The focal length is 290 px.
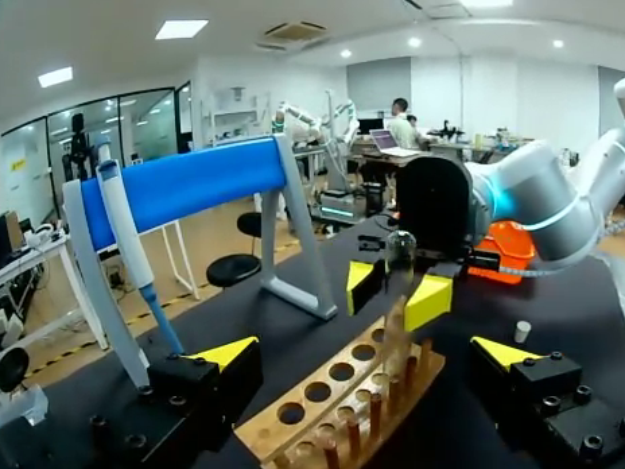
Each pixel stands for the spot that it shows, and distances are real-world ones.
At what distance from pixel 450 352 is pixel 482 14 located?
403.5cm

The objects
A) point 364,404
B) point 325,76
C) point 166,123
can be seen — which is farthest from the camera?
point 325,76

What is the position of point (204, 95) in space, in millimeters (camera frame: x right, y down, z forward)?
(-1882, -2265, 4107)

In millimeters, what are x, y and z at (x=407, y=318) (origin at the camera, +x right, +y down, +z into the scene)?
(62, 57, 177)

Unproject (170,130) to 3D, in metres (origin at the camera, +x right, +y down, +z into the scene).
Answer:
(-2.967, -2.074, 5.041)

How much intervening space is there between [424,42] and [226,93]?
133.37 inches

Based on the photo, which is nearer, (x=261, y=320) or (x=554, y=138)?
(x=261, y=320)

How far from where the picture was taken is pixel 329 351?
0.36 metres

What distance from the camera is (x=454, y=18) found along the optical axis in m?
2.62

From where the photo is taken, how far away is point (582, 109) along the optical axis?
276.4 centimetres

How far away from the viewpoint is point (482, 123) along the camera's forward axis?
13.478 feet

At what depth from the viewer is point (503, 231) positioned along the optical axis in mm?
528

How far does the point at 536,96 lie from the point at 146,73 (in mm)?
6964

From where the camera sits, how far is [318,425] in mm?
242

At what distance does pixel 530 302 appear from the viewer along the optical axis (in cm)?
37.5

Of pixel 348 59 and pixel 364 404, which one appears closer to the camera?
pixel 364 404

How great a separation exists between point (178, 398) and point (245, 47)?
519.6 cm

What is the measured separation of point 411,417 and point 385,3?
3809mm

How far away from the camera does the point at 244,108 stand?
452.0 cm

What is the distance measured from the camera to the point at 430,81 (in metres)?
4.73

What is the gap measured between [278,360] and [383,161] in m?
2.20

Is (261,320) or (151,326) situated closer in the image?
(261,320)

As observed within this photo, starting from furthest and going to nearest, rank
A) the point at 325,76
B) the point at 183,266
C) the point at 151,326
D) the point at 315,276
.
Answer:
the point at 325,76 > the point at 183,266 > the point at 151,326 > the point at 315,276
